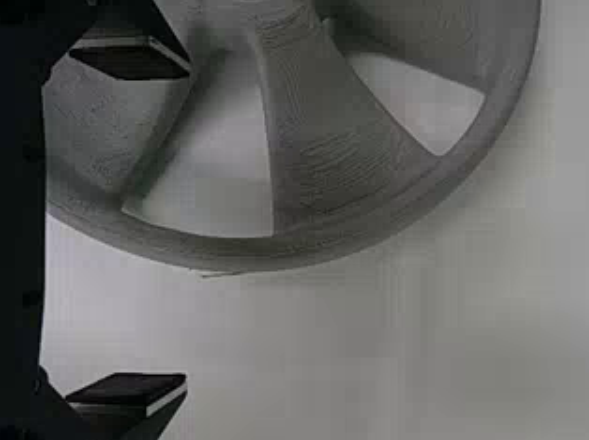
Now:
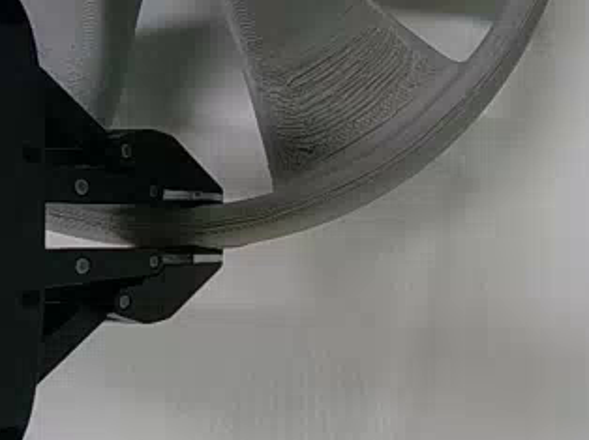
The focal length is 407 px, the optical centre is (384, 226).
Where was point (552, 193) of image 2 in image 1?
[521, 214]
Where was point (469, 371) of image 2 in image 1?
[458, 378]
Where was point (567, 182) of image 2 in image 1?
[534, 202]
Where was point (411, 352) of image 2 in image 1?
[405, 366]
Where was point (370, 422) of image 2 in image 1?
[372, 430]
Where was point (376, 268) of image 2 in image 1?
[368, 292]
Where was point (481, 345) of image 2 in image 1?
[466, 354]
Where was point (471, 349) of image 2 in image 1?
[458, 358]
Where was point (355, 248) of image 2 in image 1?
[348, 275]
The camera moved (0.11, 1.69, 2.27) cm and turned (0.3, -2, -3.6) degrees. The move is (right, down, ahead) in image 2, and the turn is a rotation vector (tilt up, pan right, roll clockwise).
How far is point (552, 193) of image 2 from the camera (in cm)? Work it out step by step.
Same point in image 1: (521, 214)
Lens distortion: small
Without the rotation = (521, 214) rotated by (-0.3, 2, 3.6) degrees = (537, 225)
Parallax in y = 225 - 193 = 32 px
Pixels from centre = 225 - 226 = -1 px
Depth = (focal length · move down - pixels from centre · move ahead) / parallax = (407 · 1.69 - (-1) · 2.27) / 32 = (687.83 - (-2.27)) / 32 = 690.1 / 32 = 21.6 cm
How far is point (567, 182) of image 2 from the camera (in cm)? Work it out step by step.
Same point in image 1: (534, 202)
Lens distortion: small
Without the rotation = (534, 202) rotated by (-0.3, 2, 3.6) degrees = (551, 214)
Parallax in y = 214 - 182 = 32 px
Pixels from centre = 214 - 226 = -12 px
Depth = (focal length · move down - pixels from centre · move ahead) / parallax = (407 · 1.69 - (-12) · 2.27) / 32 = (687.83 - (-27.24)) / 32 = 715.07 / 32 = 22.3 cm
